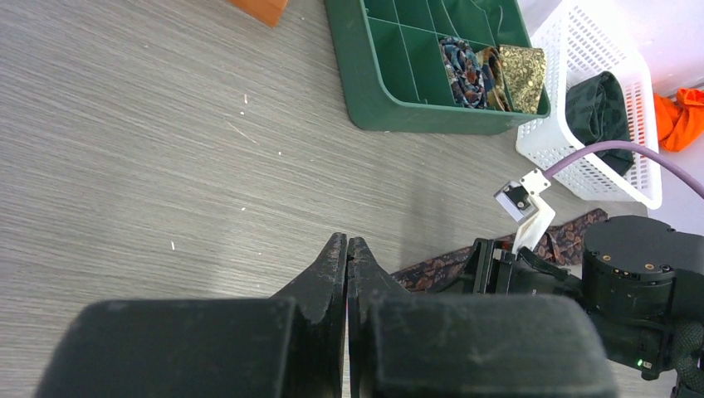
The scene depth at point x=89, y=74 is 307 millimeters.
The distance between the lens and point x=462, y=128 is 491 millimeters.
Comparing how far point x=330, y=53 and point x=636, y=100 are from the camera, the nearer is point x=330, y=53.
Measured from the camera, point x=139, y=196 is 302 millimeters away.
Going straight from point x=462, y=128 to point x=330, y=53 covers 203 millimeters.
The camera is separated from point x=353, y=220 by 400 millimeters.
The camera is separated from point x=348, y=16 by 406 millimeters.
